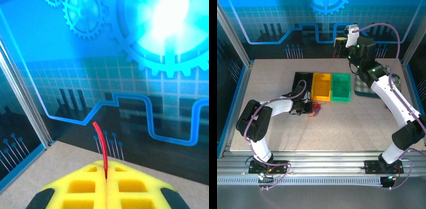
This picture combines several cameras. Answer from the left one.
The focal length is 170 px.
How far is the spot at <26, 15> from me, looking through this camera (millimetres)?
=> 522 millimetres
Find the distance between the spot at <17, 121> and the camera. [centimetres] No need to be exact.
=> 75 centimetres
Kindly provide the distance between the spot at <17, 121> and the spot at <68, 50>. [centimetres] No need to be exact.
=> 44 centimetres
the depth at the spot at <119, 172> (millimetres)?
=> 76 millimetres
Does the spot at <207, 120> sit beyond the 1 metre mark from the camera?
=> No
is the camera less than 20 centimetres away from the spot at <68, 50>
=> No
